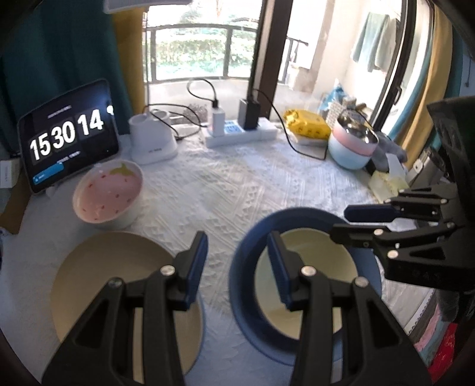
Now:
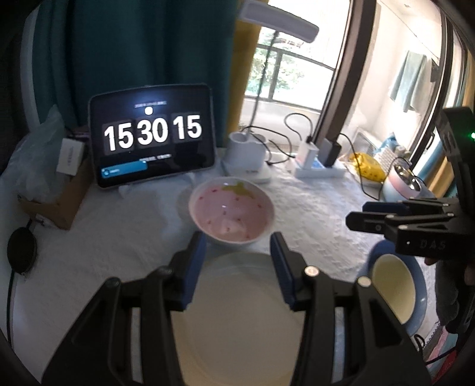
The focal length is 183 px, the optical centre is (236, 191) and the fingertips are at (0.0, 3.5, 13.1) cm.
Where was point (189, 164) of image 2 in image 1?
[98, 156]
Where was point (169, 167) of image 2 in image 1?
[82, 162]
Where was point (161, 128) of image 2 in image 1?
[69, 130]
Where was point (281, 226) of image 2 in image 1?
[173, 203]
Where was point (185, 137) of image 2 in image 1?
[90, 132]
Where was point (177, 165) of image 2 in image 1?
[88, 159]
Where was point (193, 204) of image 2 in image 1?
[79, 192]
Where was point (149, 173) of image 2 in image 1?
[67, 172]
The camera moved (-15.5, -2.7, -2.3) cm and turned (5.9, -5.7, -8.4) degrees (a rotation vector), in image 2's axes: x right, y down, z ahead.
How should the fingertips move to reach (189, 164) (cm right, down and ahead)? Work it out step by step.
Same point in image 1: (98, 156)
Lens distortion: too large to triangulate
Estimated depth ≈ 34.7 cm
Right of the camera ≈ -9.2 cm
Down from the camera ≈ -5.3 cm
Offset = (right, down, depth) - fingertips = (-9.2, -5.3, 34.7) - (0.0, 3.5, 13.1) = (-9.2, -8.8, 21.6) cm
Between the fingers? no
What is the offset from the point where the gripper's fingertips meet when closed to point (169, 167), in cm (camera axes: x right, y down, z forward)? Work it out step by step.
Same point in image 1: (82, 162)
Lens distortion: too large to triangulate
Estimated depth ≈ 33.0 cm
Right of the camera ≈ -12.7 cm
Down from the camera ≈ -4.6 cm
Offset = (right, down, depth) - fingertips = (-12.7, -4.6, 33.0) - (0.0, 3.5, 13.1) = (-12.7, -8.1, 19.9) cm
Between the fingers? no
